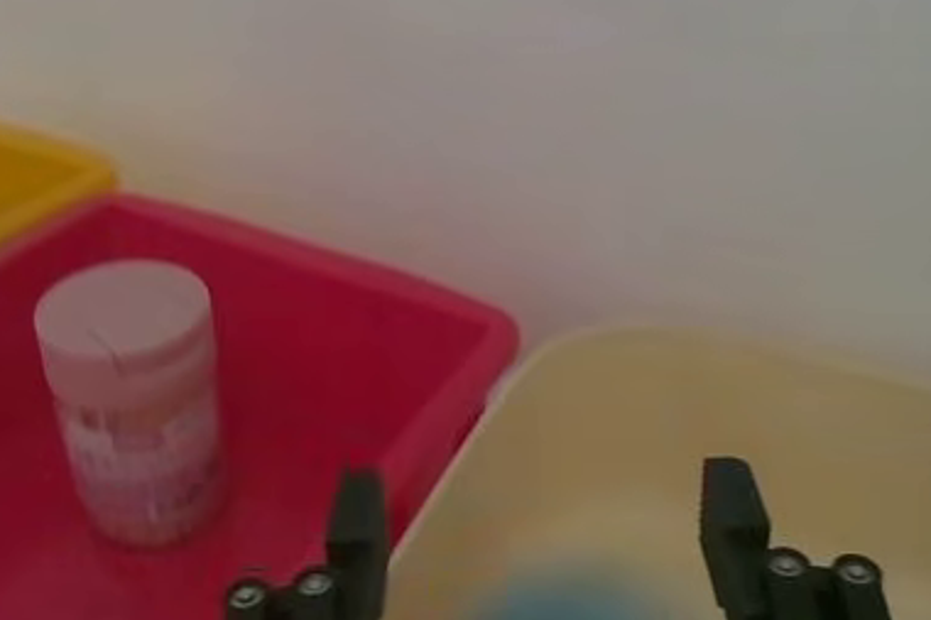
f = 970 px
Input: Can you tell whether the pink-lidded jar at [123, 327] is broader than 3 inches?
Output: no
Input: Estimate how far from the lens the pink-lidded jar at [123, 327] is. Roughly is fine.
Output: 27 centimeters
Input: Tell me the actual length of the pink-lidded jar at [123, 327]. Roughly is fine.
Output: 9 centimeters
